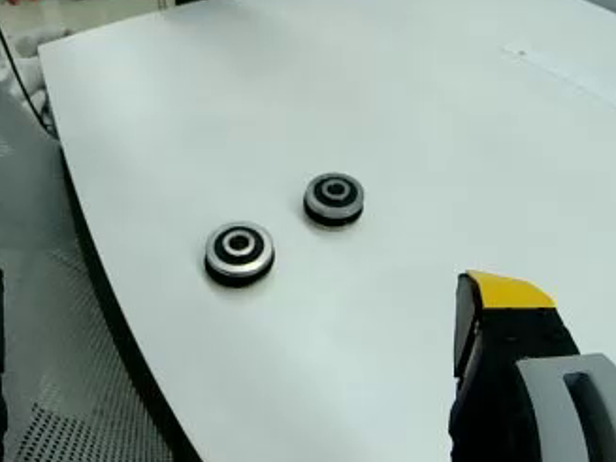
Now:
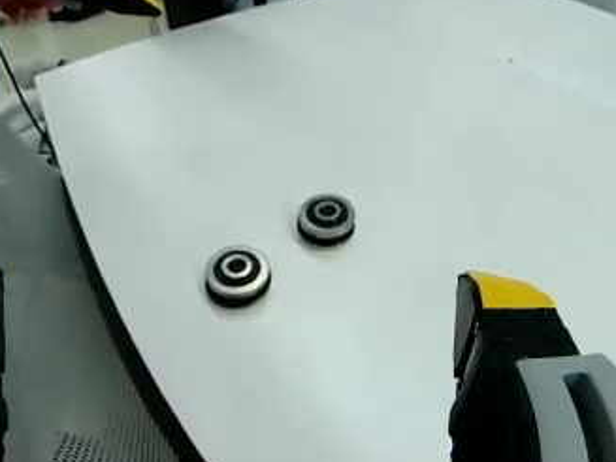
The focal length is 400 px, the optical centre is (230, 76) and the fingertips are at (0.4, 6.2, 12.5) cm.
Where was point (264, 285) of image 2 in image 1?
[266, 264]
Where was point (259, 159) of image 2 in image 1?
[264, 136]
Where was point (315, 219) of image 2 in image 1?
[323, 198]
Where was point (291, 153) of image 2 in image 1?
[297, 131]
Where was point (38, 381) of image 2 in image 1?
[27, 360]
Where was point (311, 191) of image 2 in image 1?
[319, 170]
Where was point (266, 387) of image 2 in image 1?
[266, 372]
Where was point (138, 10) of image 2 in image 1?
out of view
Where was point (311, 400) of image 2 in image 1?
[313, 386]
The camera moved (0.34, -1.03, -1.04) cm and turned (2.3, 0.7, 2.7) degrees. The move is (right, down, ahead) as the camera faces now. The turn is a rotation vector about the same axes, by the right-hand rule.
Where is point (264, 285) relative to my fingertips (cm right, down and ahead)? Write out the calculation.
In image 1: (266, 264)
Lens distortion: too large to triangulate
Estimated depth: about 23.0 cm
Right of the camera: about 2.1 cm
Down from the camera: about 13.3 cm
Offset = (right, down, depth) - fingertips = (2.1, 13.3, 23.0) - (0.4, 6.2, 12.5) = (1.7, 7.1, 10.5) cm
Between the fingers? no
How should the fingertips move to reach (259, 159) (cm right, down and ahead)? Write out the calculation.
In image 1: (264, 136)
Lens distortion: small
Corrected for the turn = (264, 136) rotated by (-2.3, -0.7, -2.7) degrees = (262, 151)
Parallax in y = 151 - 159 = -8 px, too small to triangulate
Estimated depth: about 37.1 cm
Right of the camera = (x - centre x) * depth / focal length = (259 - 230) * 37.1 / 400 = 2.7 cm
Down from the camera = (y - centre y) * depth / focal length = (159 - 76) * 37.1 / 400 = 7.7 cm
Offset = (right, down, depth) - fingertips = (2.7, 7.7, 37.1) - (0.4, 6.2, 12.5) = (2.3, 1.5, 24.6) cm
Between the fingers? no
